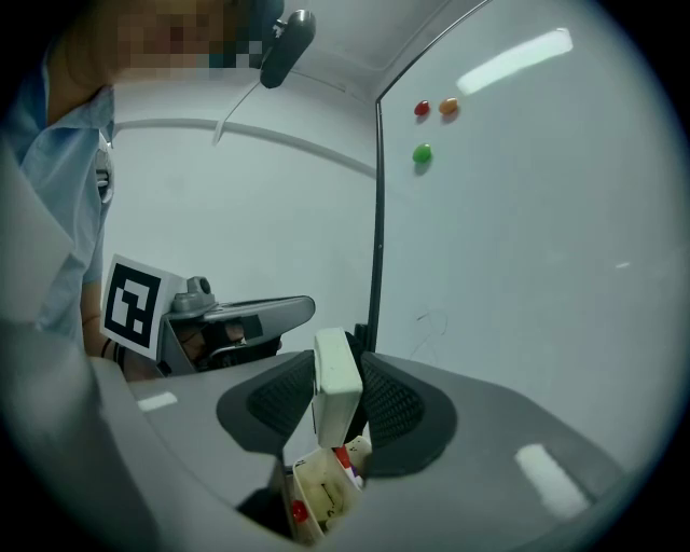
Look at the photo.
Tell me the distance from the camera to the eraser @ column 336, row 377. 96 mm
the depth at the spot at pixel column 419, row 295? 163 mm
is the spot at pixel column 302, row 209 behind the spot at pixel column 382, row 346 depth-wise
Reply YES or NO. YES
